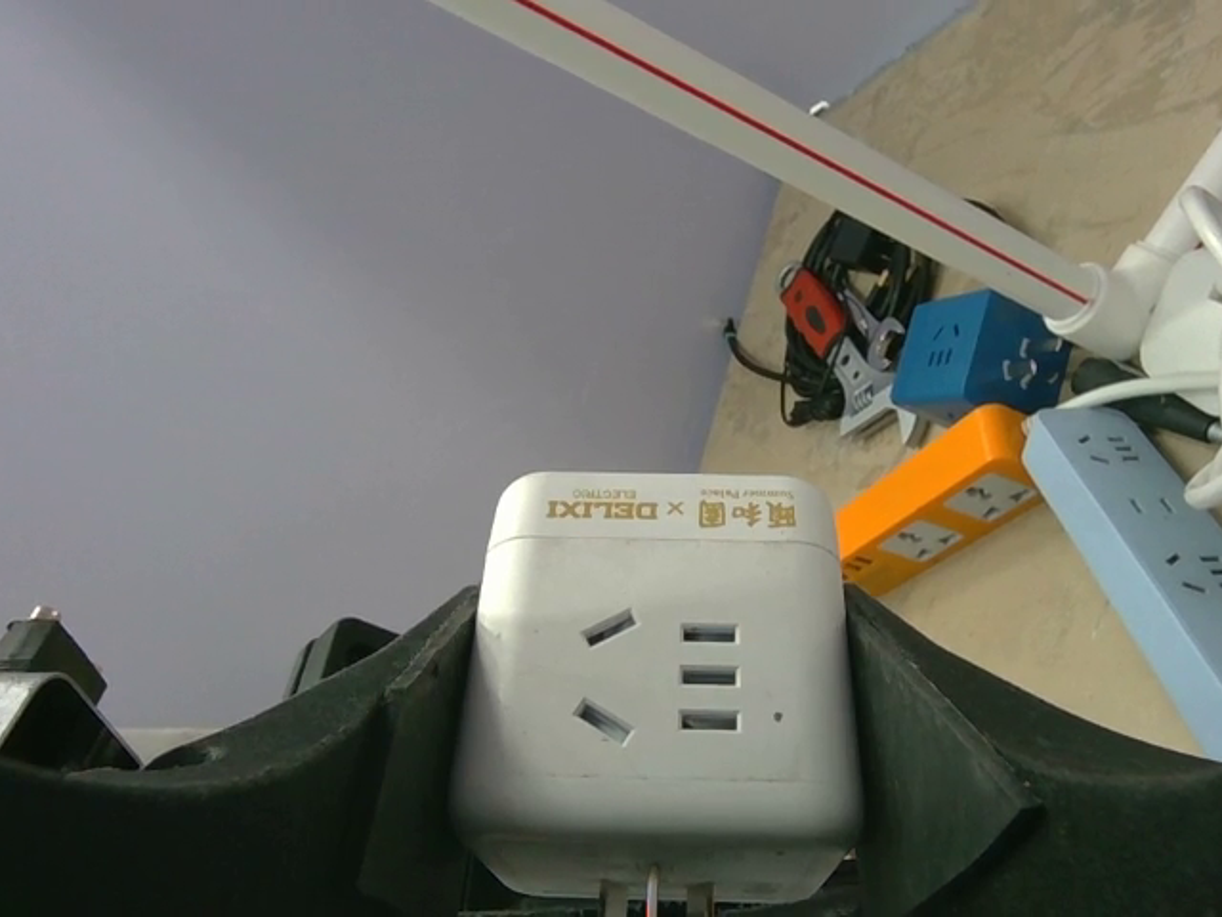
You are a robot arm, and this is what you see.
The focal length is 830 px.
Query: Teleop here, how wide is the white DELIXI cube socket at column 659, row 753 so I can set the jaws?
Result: 5.3 centimetres wide.
